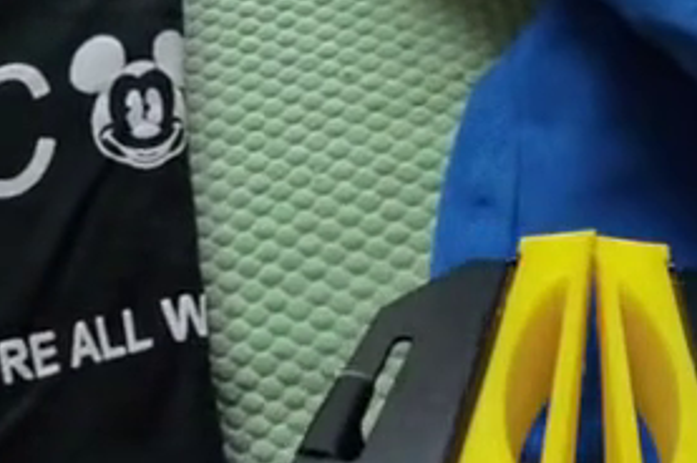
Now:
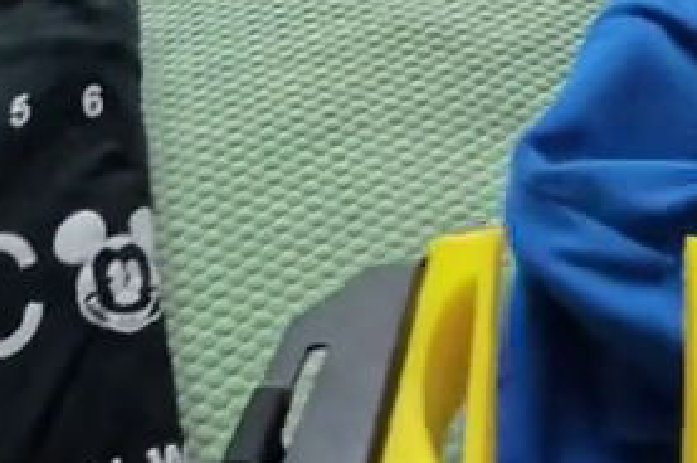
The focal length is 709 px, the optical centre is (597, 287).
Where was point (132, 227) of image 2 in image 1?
[155, 52]
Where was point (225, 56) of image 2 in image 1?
out of view
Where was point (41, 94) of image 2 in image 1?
out of view
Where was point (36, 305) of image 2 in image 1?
[48, 140]
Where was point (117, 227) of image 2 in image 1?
[138, 52]
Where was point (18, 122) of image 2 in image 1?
out of view
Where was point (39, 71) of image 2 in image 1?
out of view
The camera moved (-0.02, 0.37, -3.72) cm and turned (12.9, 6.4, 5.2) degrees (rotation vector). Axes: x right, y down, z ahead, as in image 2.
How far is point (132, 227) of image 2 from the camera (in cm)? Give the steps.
In image 1: (155, 52)
Lens distortion: too large to triangulate
Depth by eye: about 23.9 cm
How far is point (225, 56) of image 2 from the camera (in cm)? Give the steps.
In image 1: out of view, so can't triangulate
Depth by eye: about 32.6 cm
